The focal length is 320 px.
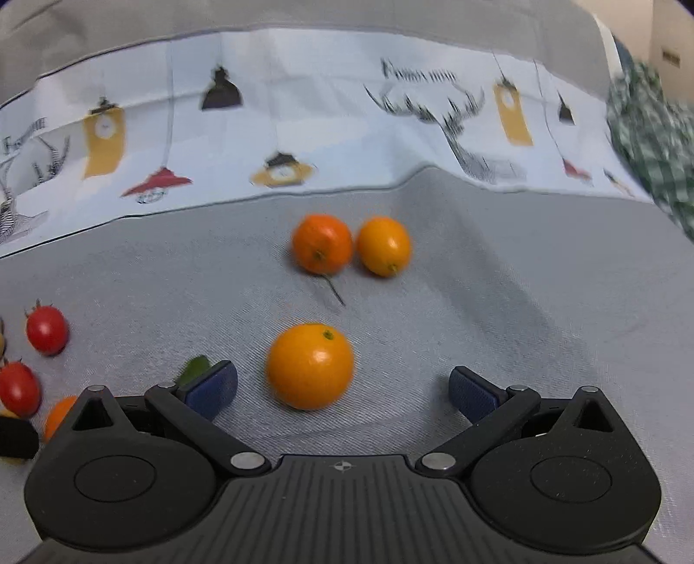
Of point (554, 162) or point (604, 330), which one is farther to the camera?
point (554, 162)

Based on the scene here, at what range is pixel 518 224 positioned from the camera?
0.25m

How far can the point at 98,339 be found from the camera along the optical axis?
0.494 ft

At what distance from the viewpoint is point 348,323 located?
174mm

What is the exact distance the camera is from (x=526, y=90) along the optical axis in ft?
1.40

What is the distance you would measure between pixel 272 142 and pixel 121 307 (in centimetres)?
26.0

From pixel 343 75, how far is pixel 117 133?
1.054 ft

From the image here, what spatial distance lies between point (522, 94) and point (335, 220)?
19.21 inches

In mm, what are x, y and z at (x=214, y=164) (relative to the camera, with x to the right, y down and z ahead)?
(-141, -138, 317)

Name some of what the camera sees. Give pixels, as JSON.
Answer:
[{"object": "checked cloth", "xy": [651, 142]}]

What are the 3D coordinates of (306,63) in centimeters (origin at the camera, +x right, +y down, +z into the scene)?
(-5.2, -31.0, 36.3)

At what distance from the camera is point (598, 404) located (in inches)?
2.65

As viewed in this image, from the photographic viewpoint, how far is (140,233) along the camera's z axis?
0.23 metres

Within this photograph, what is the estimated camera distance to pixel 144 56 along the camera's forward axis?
11.13 inches

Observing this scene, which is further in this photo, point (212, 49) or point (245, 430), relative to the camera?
point (212, 49)

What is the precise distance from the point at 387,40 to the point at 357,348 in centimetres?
46.4

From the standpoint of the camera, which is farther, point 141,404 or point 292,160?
point 292,160

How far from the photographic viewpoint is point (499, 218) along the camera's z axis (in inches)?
9.84
